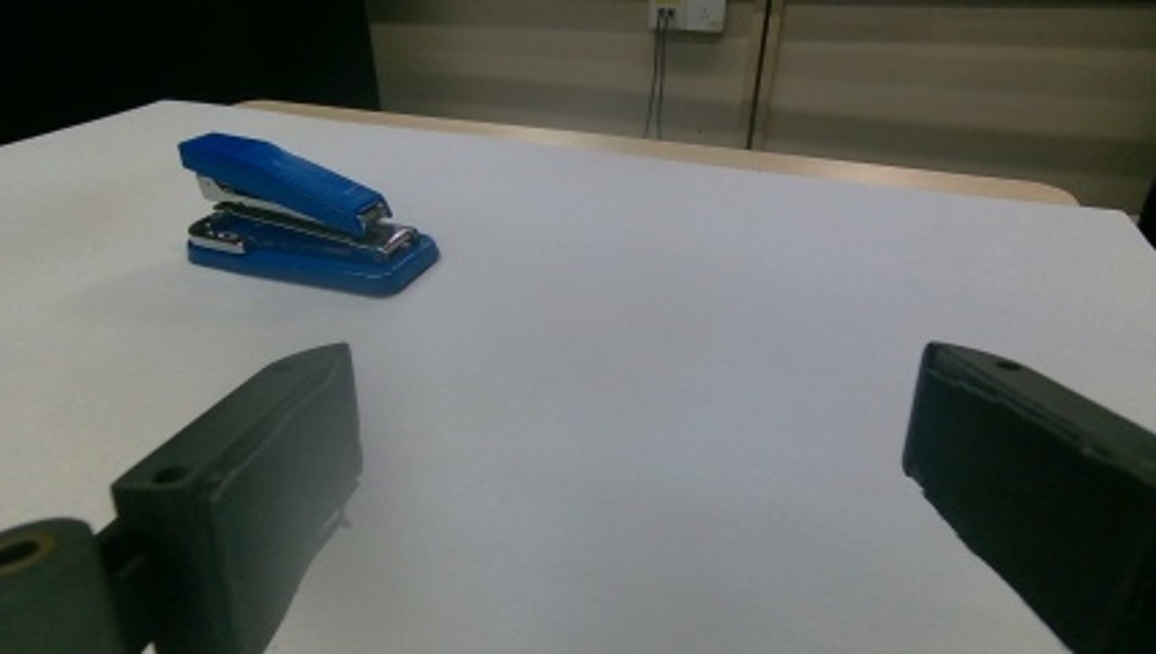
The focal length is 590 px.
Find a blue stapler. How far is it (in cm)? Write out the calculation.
Position in the image: (295, 227)
Opposite edges: (204, 198), (432, 239)
Size in the image = √((432 - 204)² + (239 - 198)²) = 232 px
True size ≈ 12.6 cm
Depth = focal length · true size / size in the image = 590 · 12.6 / 232 = 32.0 cm
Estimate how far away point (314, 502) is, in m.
0.077
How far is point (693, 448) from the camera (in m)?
0.197
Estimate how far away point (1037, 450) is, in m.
0.070
